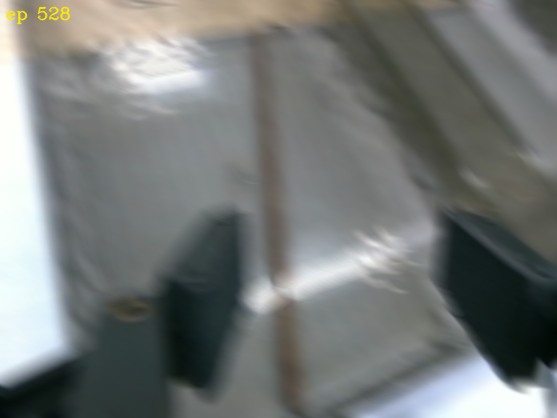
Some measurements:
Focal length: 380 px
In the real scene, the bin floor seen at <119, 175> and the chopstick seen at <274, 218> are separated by 9.0 cm, point to point.
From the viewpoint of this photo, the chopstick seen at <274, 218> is 21.5 cm away.
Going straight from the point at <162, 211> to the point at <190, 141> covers 4.9 cm.
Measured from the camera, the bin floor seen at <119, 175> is 22.1 cm away.
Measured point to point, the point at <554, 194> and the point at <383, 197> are 12.4 cm apart.
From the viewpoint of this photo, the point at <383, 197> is 22.8 cm away.
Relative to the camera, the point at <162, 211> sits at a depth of 21.2 cm.
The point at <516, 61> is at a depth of 30.2 cm.
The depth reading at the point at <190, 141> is 23.6 cm.
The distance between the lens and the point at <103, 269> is 18.0 cm.
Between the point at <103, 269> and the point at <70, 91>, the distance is 12.0 cm.
